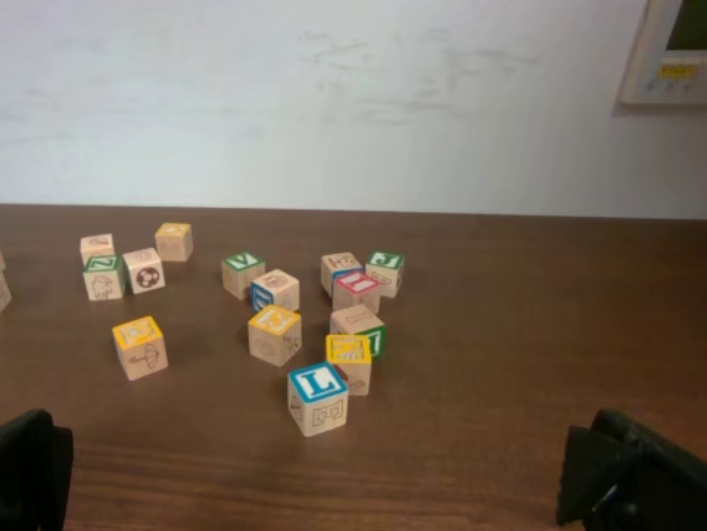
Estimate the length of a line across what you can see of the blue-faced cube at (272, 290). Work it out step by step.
Physical span ≈ 3.9 cm
Endpoints: (252, 290), (298, 290)
Span in pixels = 298 - 252 = 46 px
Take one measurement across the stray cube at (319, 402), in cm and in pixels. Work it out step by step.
Physical span ≈ 4.1 cm
Endpoints: (308, 368), (328, 429)
Span in pixels = sqrt((328 - 308)^2 + (429 - 368)^2) = 64 px
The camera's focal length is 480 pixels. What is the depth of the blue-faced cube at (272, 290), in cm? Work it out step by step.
Distance = focal length * physical span / span in pixels = 480 * 3.9 / 46 = 40.7 cm
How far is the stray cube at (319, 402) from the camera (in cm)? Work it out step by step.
Distance = focal length * physical span / span in pixels = 480 * 4.1 / 64 = 30.7 cm
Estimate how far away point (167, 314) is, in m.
0.424
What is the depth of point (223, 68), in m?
0.549
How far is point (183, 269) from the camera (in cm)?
49.2
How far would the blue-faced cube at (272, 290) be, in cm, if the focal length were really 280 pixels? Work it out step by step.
Distance = focal length * physical span / span in pixels = 280 * 3.9 / 46 = 23.7 cm
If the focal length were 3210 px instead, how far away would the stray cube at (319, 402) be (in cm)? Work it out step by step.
Distance = focal length * physical span / span in pixels = 3210 * 4.1 / 64 = 205.6 cm
